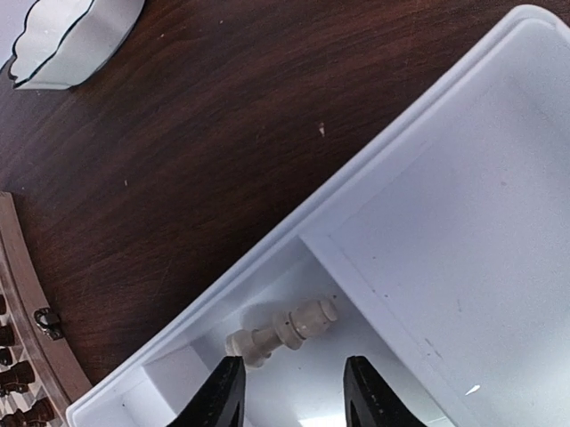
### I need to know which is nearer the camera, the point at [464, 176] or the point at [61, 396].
point at [464, 176]

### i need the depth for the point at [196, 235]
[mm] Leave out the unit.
130

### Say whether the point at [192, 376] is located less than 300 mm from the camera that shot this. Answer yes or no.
Yes.

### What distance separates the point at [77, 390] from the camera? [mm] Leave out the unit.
137

